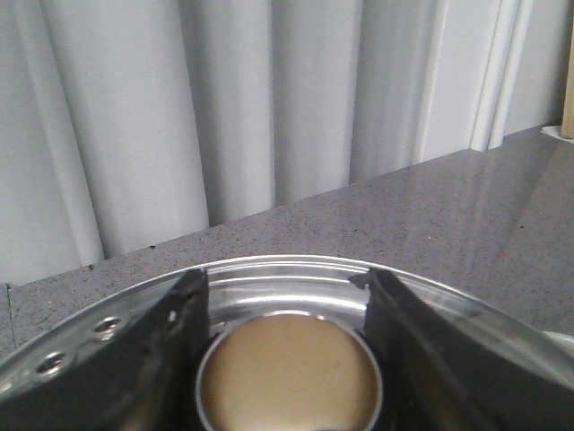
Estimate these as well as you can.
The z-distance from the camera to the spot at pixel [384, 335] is 0.096m.
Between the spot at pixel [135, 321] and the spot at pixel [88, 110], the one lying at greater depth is the spot at pixel [88, 110].
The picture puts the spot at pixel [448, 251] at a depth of 0.475m.
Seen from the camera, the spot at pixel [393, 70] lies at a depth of 0.638m.
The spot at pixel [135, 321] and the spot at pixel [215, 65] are 0.431m apart.
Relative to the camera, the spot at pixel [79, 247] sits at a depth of 0.450m.
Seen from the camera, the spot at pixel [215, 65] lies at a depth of 0.481m.
